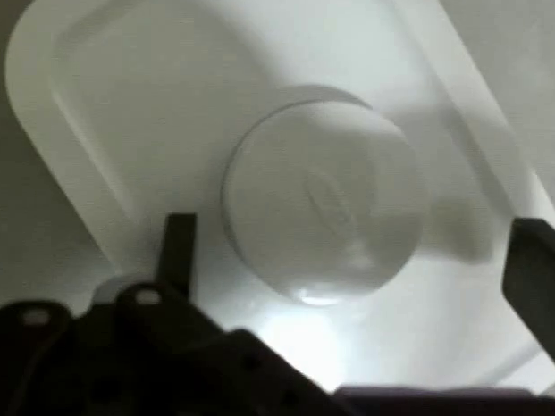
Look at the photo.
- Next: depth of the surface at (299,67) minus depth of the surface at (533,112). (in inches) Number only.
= -2.1
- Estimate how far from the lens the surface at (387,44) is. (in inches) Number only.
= 6.5
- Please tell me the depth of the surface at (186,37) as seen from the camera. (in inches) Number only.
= 6.1
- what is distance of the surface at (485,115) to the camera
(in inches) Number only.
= 6.8
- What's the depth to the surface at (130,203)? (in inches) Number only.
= 6.3
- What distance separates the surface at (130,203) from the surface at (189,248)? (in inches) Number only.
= 1.1
